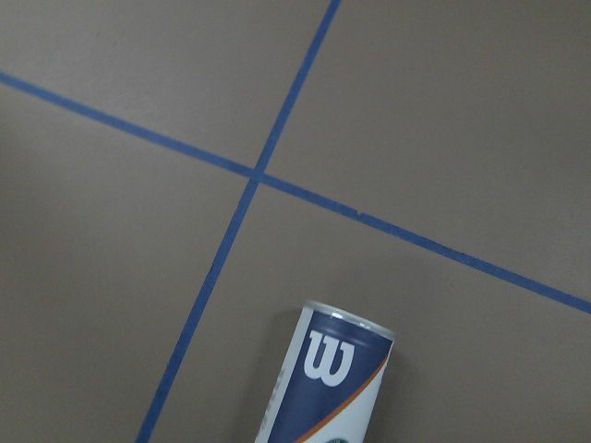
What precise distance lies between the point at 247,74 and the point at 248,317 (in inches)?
9.36

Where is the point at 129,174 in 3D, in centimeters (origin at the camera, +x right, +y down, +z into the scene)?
(-15.5, -4.5, 40.1)

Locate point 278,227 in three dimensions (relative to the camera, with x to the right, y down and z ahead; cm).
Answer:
(-1.6, 0.4, 39.6)

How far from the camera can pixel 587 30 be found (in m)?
0.462

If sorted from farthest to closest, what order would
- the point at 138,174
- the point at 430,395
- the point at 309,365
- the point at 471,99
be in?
the point at 471,99
the point at 138,174
the point at 430,395
the point at 309,365

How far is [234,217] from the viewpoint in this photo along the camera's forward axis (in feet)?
1.299

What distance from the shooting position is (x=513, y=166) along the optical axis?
0.420m

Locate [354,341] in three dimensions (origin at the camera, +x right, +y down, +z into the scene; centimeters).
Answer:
(4.4, 8.8, 32.0)

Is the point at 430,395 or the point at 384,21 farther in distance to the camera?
the point at 384,21

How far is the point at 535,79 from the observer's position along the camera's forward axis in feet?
1.457

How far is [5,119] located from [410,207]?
0.395 meters

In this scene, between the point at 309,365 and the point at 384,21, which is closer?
the point at 309,365

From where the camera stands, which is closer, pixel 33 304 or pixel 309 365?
pixel 309 365

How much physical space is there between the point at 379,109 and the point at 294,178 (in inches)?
4.47

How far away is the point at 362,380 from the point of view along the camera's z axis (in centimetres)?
31.7

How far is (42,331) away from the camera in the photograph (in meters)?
0.366

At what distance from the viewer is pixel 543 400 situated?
1.220 ft

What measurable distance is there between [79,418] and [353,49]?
16.76 inches

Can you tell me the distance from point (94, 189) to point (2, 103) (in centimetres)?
12.9

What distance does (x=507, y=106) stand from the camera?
0.436 metres

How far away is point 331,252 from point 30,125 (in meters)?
0.310

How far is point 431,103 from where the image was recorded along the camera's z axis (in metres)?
0.433

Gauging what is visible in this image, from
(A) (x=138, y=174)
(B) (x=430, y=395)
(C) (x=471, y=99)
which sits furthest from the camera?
(C) (x=471, y=99)
